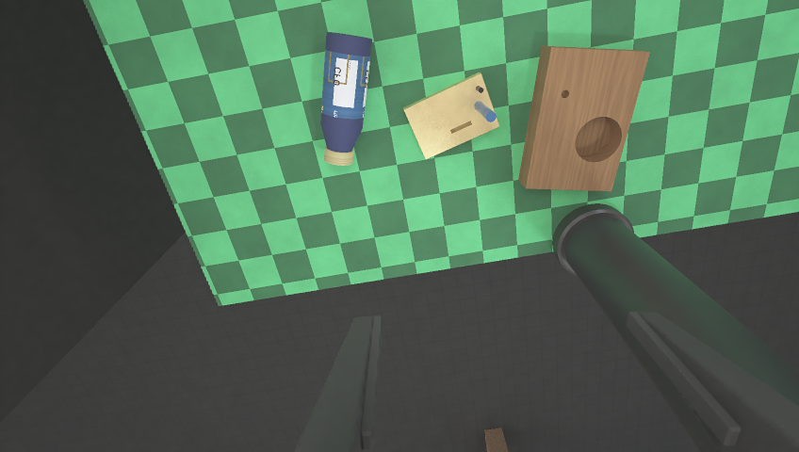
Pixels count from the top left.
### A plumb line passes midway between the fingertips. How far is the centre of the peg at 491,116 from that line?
63 millimetres

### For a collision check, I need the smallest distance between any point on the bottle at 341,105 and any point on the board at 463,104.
40 millimetres

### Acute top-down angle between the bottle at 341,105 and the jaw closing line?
80°

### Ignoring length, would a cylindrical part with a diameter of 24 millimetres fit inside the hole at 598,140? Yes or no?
yes

